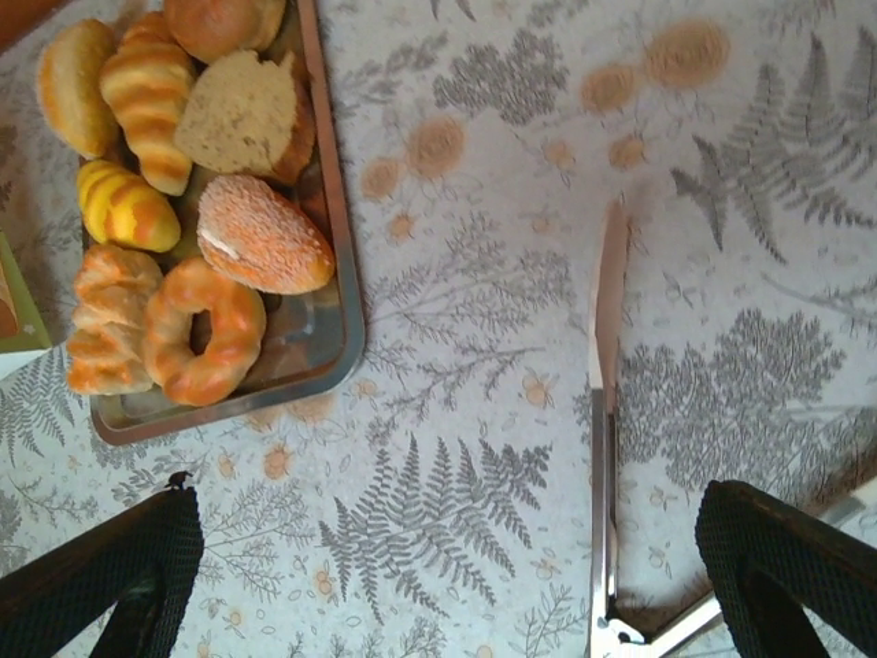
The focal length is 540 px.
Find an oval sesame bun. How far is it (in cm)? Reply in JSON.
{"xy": [256, 239], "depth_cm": 31.8}
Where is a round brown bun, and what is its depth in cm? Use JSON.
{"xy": [211, 28], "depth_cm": 37.3}
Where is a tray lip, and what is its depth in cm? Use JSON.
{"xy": [196, 417], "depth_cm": 37.3}
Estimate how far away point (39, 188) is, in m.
0.509
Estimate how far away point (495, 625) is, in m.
0.281
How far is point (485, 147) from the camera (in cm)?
31.6
